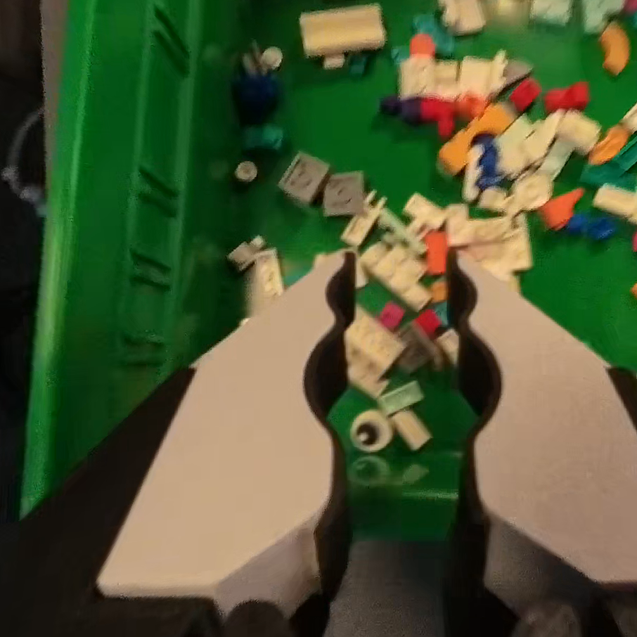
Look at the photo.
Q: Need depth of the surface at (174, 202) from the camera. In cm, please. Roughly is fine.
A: 19 centimeters.
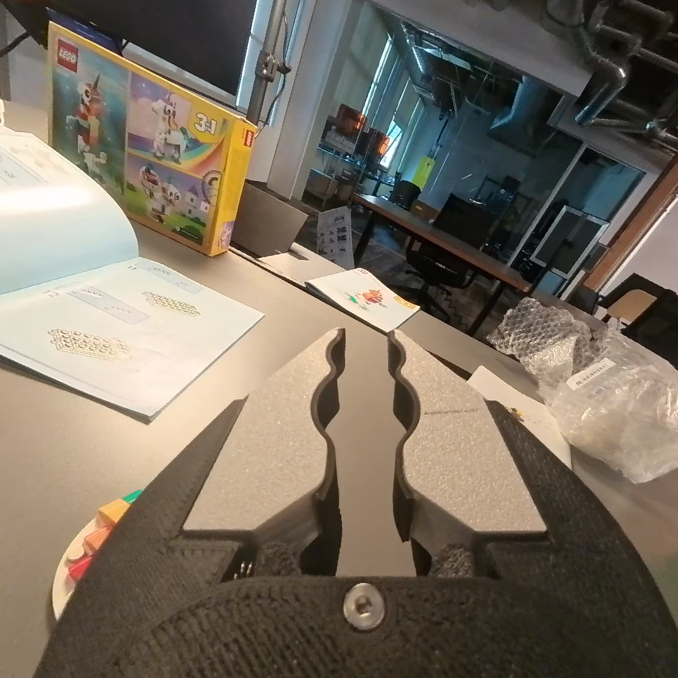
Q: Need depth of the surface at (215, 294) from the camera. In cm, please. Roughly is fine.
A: 34 centimeters.
